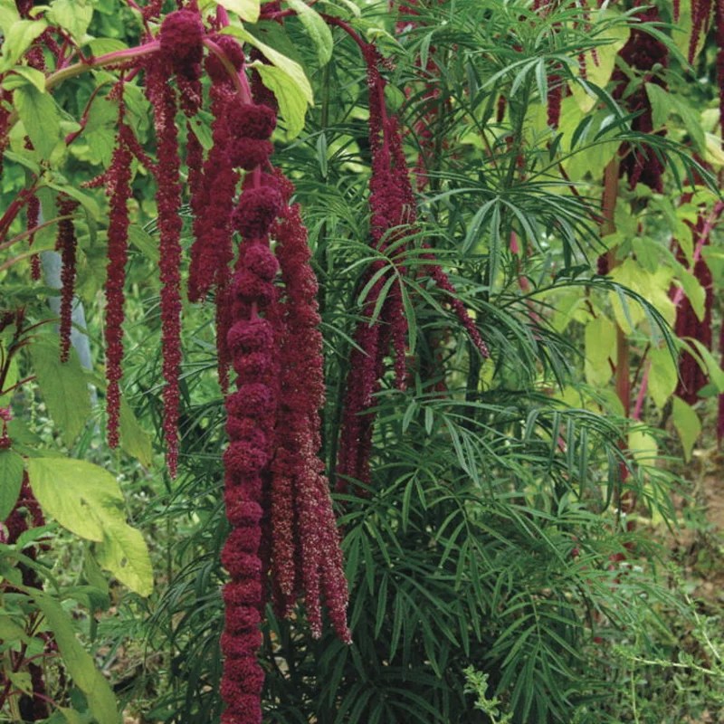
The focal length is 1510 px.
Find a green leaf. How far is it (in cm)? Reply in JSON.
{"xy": [92, 514], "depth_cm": 140.3}
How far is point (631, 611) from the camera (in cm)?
175.7
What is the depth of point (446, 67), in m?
1.731
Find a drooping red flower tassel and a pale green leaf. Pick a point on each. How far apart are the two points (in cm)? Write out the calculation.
Drooping red flower tassel: pixel (390, 312), depth ≈ 147.2 cm
Pale green leaf: pixel (61, 388), depth ≈ 155.2 cm
Difference in the image plane ≈ 34.5 cm
Depth difference = 155.2 - 147.2 = 8.0 cm
Straight-line distance = √(difference in the image plane² + depth difference²) = √(34.5² + 8.0²) = 35.4 cm
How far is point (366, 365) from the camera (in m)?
1.448
